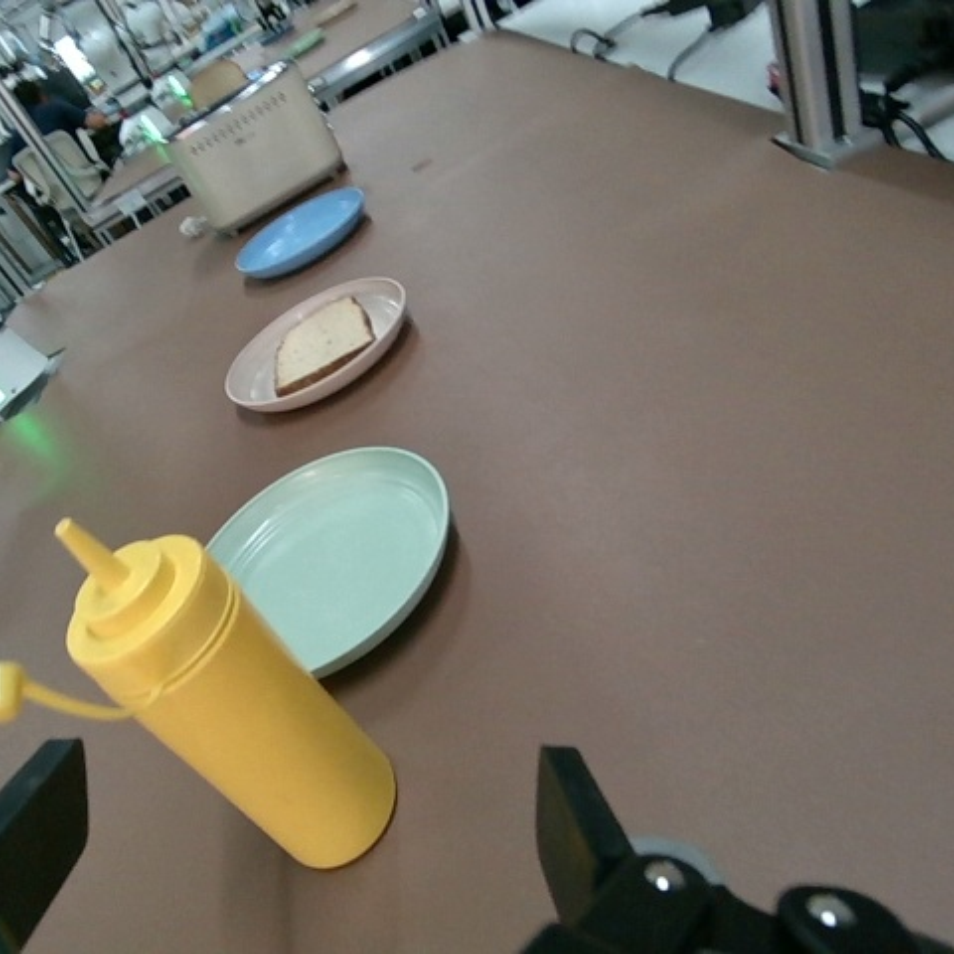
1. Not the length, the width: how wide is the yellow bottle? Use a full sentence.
The width across the yellow bottle works out to 56mm.
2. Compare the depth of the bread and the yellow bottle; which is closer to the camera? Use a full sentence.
Looking at the bread and the yellow bottle, what sits nearer the lens is the yellow bottle.
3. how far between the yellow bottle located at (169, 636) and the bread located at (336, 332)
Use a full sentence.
The yellow bottle located at (169, 636) and the bread located at (336, 332) are 522mm apart.
